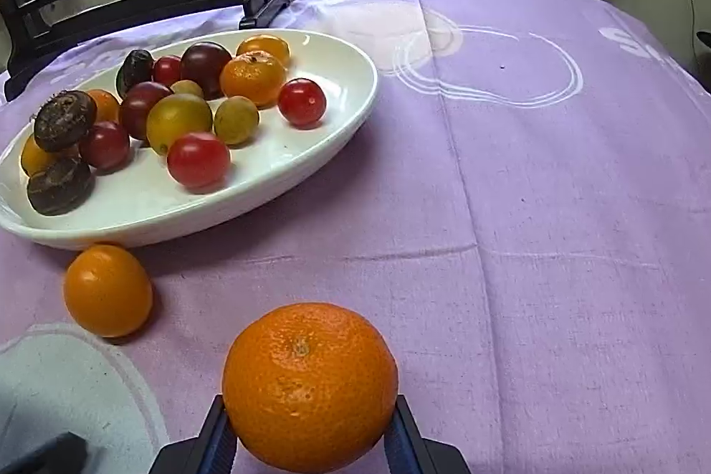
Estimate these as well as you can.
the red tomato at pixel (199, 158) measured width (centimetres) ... 2.9
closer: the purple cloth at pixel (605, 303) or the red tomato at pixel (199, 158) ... purple cloth
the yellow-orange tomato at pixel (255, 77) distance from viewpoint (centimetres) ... 25.6
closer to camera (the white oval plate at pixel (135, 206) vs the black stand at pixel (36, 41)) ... white oval plate
